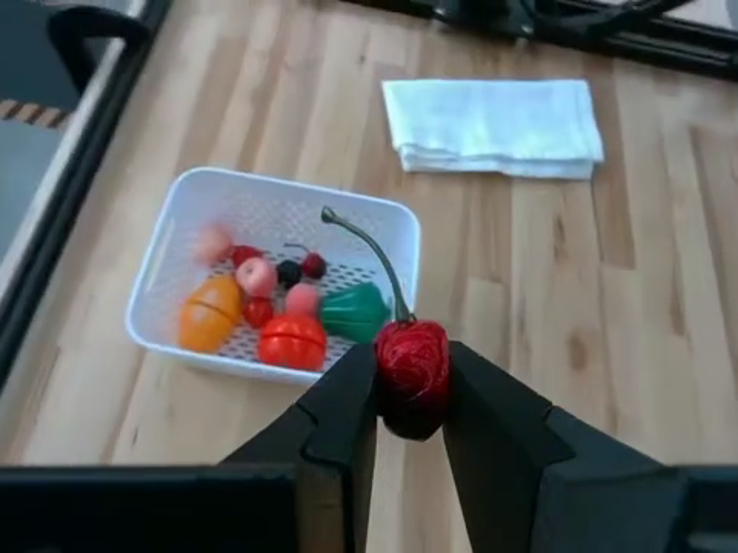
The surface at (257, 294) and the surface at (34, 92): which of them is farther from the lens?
the surface at (34, 92)
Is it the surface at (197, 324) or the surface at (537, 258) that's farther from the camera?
the surface at (537, 258)
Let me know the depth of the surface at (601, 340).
46.3 cm
